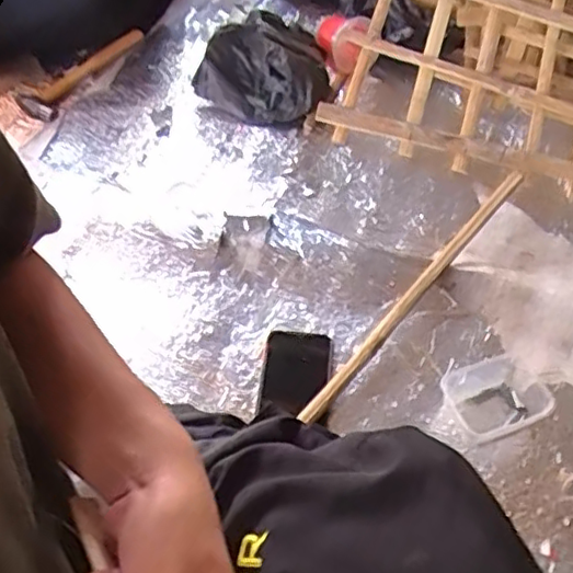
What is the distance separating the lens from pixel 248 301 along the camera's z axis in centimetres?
85.8

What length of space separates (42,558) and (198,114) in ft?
2.701

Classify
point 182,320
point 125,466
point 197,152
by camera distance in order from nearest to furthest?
point 125,466 < point 182,320 < point 197,152

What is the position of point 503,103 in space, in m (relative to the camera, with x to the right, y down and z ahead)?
(0.328, -0.277, 1.011)

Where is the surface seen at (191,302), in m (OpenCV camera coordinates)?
(-0.118, 0.020, 0.853)

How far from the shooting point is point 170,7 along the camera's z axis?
4.165ft

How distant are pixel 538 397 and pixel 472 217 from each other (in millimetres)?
295

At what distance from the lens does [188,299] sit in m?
0.855

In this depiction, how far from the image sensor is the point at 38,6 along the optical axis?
1106 millimetres

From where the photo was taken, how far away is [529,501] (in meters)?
0.700

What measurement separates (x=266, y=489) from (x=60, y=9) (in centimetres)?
90.8

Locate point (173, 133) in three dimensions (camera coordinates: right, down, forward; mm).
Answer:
(-174, -237, 1053)

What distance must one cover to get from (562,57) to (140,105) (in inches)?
26.54

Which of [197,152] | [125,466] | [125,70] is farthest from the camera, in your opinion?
[125,70]

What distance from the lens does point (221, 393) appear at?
0.780 metres

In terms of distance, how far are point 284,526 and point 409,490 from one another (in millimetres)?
90

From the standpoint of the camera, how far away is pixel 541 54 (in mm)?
1048

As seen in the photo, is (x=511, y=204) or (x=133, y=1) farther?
(x=133, y=1)

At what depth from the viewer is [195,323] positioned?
0.834 metres

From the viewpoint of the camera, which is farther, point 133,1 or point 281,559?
point 133,1

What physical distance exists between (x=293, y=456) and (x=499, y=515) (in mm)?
161

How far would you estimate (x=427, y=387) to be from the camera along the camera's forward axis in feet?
2.558
